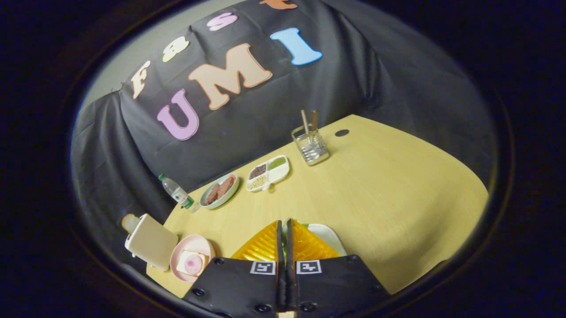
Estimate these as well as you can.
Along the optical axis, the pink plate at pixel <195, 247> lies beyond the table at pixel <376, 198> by 6.5 cm.
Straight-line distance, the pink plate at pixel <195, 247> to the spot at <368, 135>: 65.5 cm.
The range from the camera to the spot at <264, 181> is 44.3 cm.
